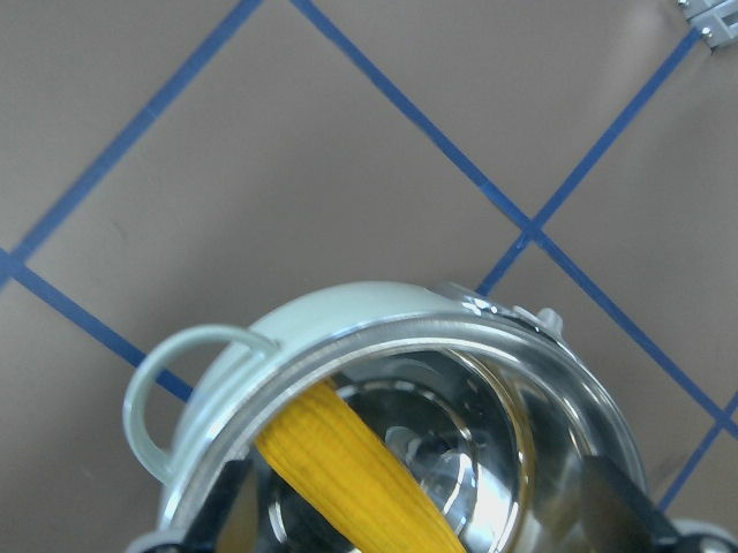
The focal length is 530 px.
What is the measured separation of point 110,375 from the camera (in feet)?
1.044

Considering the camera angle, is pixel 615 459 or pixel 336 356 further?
pixel 615 459

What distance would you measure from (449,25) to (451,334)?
230 millimetres

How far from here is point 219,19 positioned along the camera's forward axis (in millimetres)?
320

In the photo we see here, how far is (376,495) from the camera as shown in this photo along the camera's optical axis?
0.825 feet

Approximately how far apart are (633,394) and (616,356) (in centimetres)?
3.6

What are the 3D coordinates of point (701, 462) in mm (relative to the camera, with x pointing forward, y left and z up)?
(437, -270, -154)

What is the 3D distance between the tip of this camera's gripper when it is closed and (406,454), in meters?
0.179

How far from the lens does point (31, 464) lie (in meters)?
0.311

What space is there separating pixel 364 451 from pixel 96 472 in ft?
0.592

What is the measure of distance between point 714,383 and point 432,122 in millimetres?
315

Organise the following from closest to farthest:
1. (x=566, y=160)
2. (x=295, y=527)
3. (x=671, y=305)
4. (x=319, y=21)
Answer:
(x=295, y=527), (x=319, y=21), (x=566, y=160), (x=671, y=305)

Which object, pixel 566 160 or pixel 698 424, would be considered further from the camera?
pixel 698 424

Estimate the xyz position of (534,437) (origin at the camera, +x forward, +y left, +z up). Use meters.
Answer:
(0.293, -0.088, -0.089)

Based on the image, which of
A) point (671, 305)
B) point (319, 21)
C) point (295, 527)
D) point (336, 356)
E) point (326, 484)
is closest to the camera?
point (336, 356)

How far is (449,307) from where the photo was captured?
23.8cm

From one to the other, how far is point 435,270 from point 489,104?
12.1 centimetres

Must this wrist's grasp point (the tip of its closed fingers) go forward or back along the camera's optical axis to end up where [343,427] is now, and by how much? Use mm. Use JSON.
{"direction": "forward", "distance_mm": 87}

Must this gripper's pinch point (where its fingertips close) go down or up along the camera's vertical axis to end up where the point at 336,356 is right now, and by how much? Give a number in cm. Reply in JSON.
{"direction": "up", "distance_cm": 2.5}

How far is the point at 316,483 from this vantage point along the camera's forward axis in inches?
9.61

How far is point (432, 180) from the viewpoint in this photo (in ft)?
1.185

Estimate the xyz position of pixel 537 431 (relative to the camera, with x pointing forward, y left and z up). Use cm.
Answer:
(28.8, -8.9, -8.4)

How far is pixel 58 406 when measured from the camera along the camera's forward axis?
31.2 cm

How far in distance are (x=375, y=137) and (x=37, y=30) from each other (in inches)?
7.94

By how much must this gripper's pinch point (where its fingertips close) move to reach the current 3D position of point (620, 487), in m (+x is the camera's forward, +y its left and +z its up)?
(-0.036, -0.046, 0.009)

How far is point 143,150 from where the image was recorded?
1.031 ft

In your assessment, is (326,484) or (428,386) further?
(428,386)
